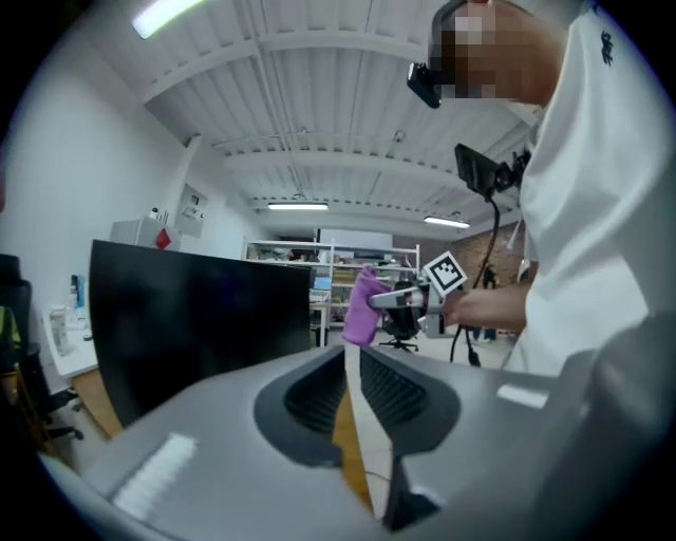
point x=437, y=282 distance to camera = 0.3 m
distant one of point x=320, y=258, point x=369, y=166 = point x=320, y=258
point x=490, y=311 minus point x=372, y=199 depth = -2.8 m
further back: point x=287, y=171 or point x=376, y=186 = point x=376, y=186
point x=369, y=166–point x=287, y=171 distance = 1.3 m
